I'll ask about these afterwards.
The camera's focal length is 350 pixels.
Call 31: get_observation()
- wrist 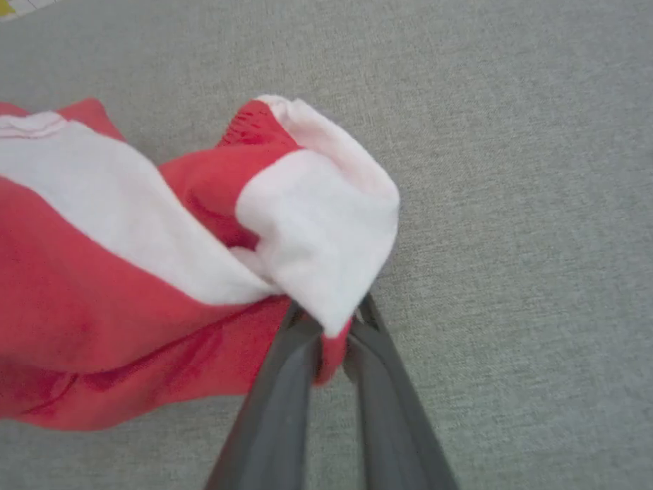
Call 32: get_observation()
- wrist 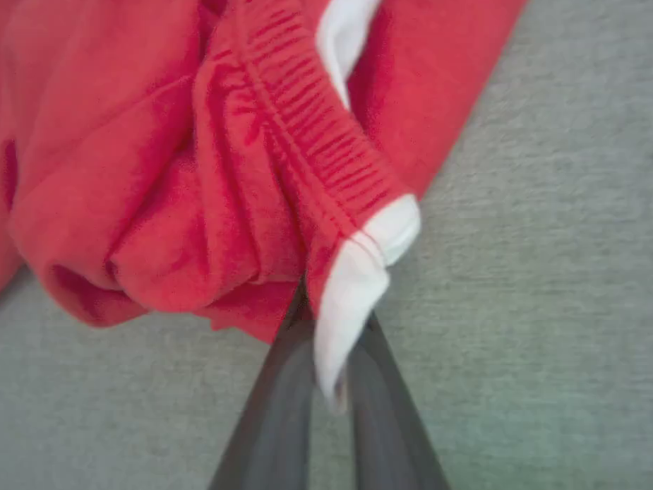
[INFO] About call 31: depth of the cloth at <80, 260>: 3.7 inches.
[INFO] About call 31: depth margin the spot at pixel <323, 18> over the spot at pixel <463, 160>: 1.7 inches.
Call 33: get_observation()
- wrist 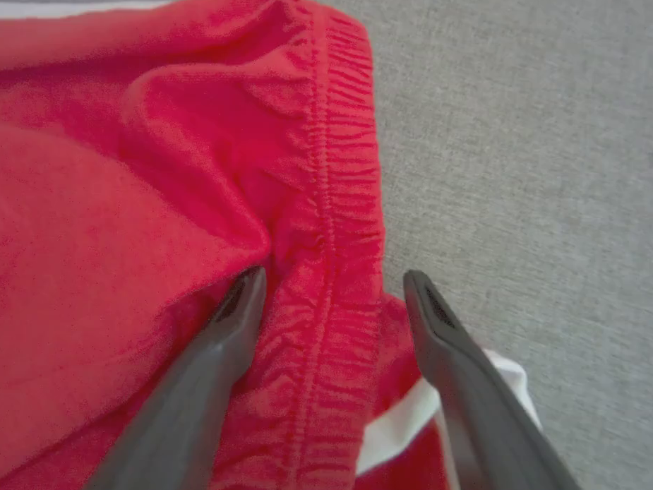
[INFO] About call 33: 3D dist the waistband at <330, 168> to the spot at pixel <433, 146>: 2.0 inches.
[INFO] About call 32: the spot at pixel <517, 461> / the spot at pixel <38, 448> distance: 6.7 inches.
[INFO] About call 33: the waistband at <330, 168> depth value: 3.7 inches.
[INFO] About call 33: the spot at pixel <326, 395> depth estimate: 3.6 inches.
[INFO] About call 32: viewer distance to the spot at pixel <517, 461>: 3.4 inches.
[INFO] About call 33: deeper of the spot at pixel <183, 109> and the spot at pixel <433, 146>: The spot at pixel <433, 146>.
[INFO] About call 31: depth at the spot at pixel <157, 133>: 7.0 inches.
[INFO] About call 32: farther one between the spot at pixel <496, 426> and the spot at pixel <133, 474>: The spot at pixel <133, 474>.
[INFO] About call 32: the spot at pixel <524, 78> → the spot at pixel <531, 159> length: 0.9 inches.
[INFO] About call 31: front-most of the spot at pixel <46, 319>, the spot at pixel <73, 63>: The spot at pixel <46, 319>.
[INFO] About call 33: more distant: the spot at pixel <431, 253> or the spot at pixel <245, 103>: The spot at pixel <431, 253>.
